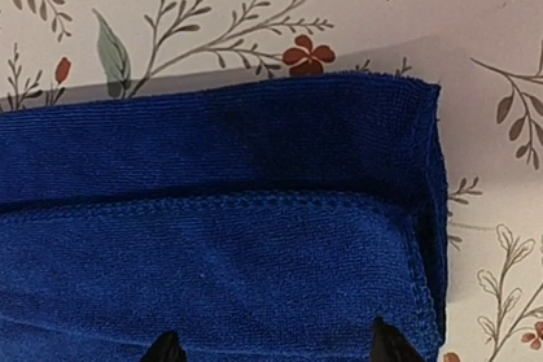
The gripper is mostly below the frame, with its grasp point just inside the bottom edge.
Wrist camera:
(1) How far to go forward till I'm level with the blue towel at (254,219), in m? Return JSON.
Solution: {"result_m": 0.048}
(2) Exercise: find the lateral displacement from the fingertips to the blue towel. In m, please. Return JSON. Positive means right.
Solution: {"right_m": -0.007}
